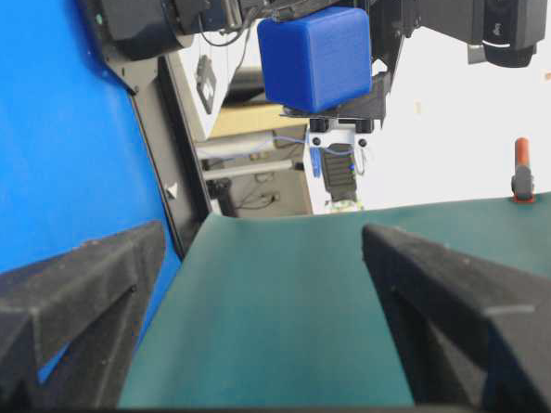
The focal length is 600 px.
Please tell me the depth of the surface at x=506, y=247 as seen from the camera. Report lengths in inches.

32.0

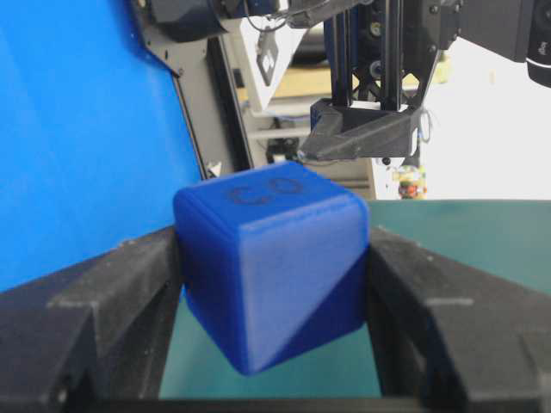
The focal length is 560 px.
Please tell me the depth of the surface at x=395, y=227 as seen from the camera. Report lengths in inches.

33.1

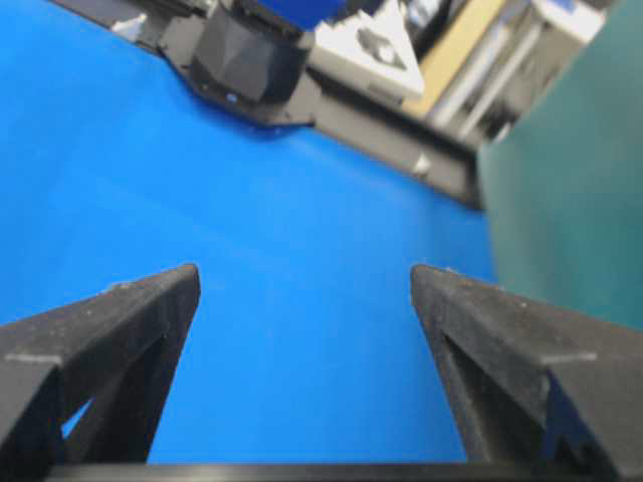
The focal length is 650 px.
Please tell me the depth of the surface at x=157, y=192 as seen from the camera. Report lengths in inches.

23.1

